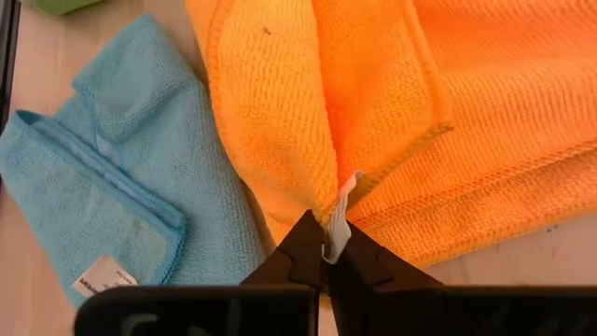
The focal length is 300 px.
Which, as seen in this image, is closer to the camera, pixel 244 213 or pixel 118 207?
pixel 244 213

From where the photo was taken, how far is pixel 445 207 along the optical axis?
0.420 ft

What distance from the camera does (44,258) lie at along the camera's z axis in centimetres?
21.7

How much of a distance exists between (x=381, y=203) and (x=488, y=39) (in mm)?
89

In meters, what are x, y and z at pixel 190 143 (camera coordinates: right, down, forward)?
(-0.060, -0.015, 0.170)

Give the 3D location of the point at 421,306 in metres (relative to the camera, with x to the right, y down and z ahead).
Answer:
(0.017, 0.019, 0.041)

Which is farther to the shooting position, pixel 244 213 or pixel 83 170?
pixel 83 170

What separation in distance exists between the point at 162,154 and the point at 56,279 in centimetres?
12.9

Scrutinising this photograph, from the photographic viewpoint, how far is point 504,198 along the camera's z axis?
0.124 meters

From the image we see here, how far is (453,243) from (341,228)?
6.6cm

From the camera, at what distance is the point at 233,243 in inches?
5.93

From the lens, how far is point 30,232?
0.743 feet

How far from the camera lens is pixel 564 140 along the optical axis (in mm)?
118

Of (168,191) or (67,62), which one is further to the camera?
(67,62)

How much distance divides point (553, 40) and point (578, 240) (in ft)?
0.270

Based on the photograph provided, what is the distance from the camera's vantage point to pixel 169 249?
0.512ft

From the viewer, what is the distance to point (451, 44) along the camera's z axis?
0.140 m

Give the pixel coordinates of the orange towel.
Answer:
(392, 103)
